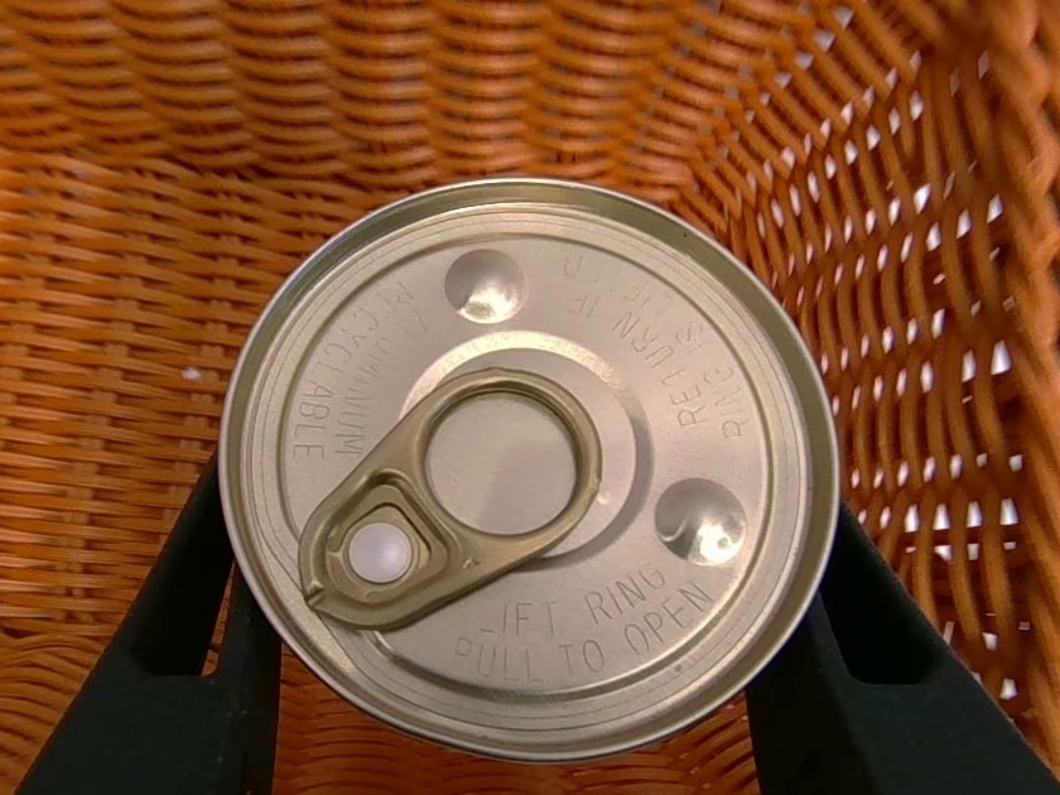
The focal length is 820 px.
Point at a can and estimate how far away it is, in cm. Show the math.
Location: (529, 468)
Edge pixels: (233, 381), (827, 555)
Size in pixels = √((827 - 233)² + (555 - 381)²) = 619 px
Physical size ≈ 7.2 cm
Depth = focal length × physical size / size in pixels = 820 × 7.2 / 619 = 9.5 cm
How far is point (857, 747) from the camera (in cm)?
8.1
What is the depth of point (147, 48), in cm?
18.0
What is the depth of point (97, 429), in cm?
19.7
